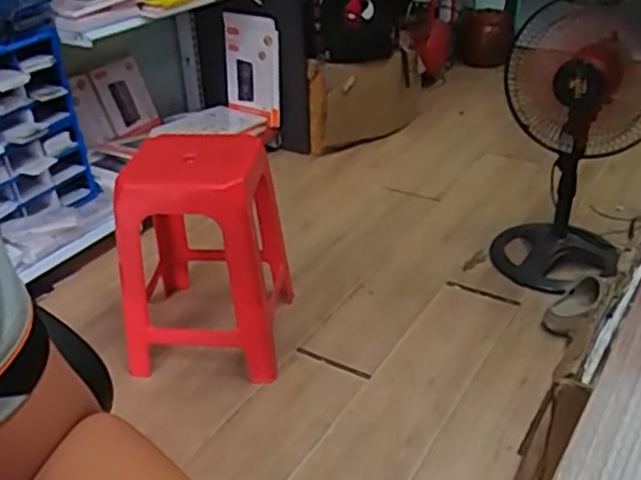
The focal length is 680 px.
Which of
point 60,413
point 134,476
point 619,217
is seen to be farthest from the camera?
point 619,217

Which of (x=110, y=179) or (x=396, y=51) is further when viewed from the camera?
(x=396, y=51)

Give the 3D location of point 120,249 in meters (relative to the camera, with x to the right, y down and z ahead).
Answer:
(-0.400, 0.019, 1.360)

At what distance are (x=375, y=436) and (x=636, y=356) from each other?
3.139 feet

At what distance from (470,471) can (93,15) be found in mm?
1399

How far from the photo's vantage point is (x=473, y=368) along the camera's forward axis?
1.416 metres

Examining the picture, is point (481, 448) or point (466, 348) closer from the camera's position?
point (481, 448)

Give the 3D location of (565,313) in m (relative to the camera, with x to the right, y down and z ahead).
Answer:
(0.540, 0.161, 1.484)

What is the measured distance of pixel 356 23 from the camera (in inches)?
82.85

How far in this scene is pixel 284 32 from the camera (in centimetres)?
216.4

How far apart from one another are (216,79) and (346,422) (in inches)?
58.69

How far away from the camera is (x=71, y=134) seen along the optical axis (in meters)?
1.801

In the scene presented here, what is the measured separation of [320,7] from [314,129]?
0.403 metres

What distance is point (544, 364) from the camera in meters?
1.408

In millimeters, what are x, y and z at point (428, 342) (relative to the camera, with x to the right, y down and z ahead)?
(237, 226, 1485)

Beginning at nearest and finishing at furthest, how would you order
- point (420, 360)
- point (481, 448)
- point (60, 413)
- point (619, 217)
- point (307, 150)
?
point (60, 413) → point (481, 448) → point (420, 360) → point (619, 217) → point (307, 150)

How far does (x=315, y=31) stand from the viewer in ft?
7.058

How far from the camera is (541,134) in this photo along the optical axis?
1539 millimetres

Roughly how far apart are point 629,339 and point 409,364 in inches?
41.95

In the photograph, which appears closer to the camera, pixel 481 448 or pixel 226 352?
pixel 481 448

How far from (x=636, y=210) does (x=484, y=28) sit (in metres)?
1.221

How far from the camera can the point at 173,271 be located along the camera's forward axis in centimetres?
169.7

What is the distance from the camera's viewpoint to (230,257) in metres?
1.329
